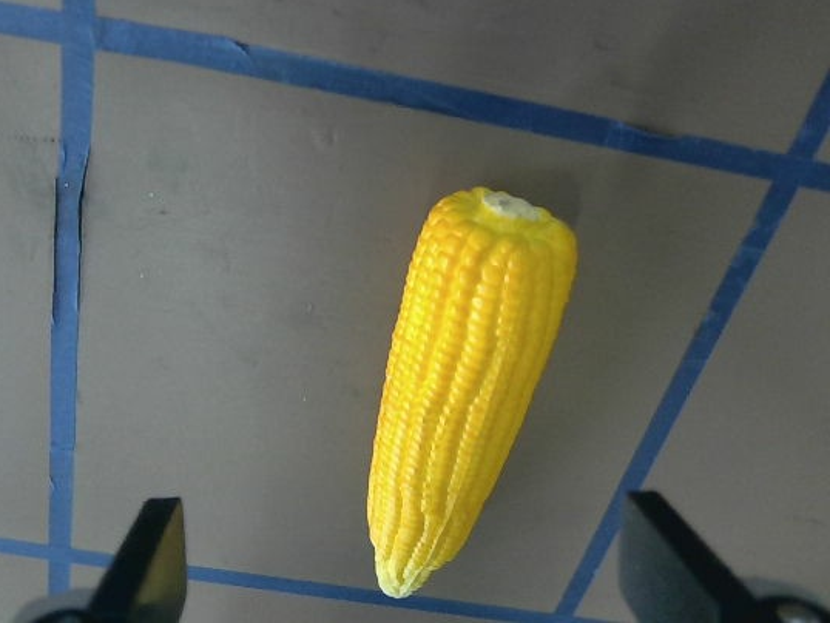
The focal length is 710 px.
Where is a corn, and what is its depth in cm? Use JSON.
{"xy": [492, 269], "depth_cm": 21.1}
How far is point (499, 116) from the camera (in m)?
0.235
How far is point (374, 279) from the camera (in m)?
0.263
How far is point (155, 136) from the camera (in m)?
0.238
